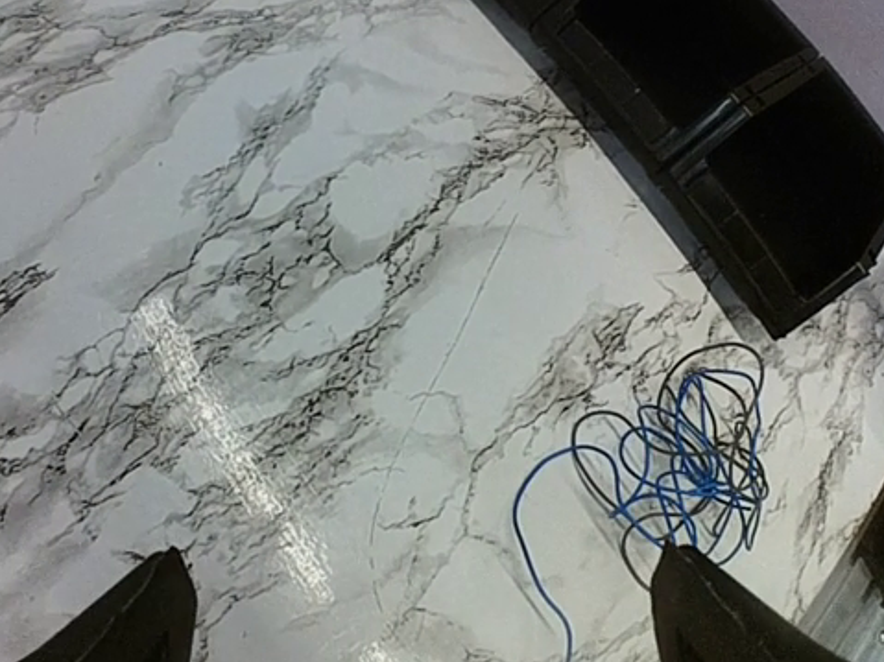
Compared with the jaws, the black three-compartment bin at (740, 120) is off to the right.
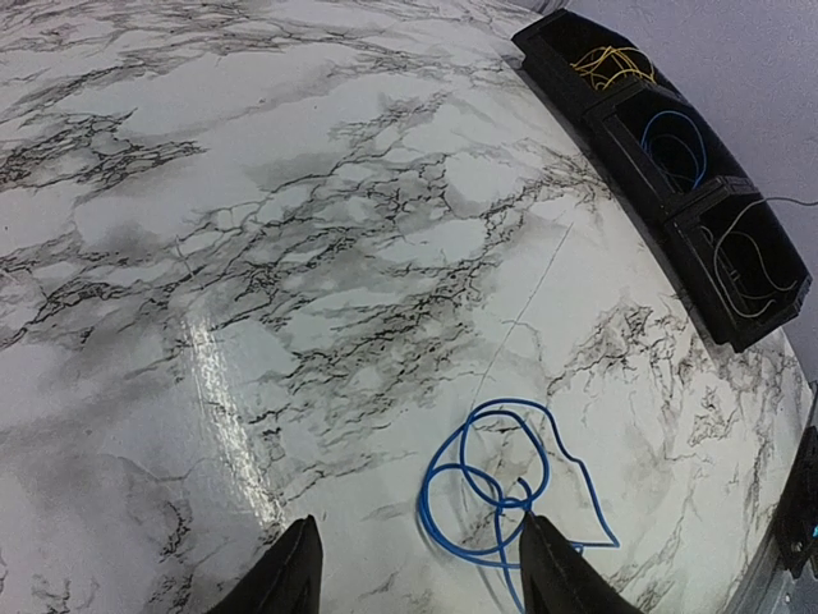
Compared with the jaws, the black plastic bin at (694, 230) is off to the right.
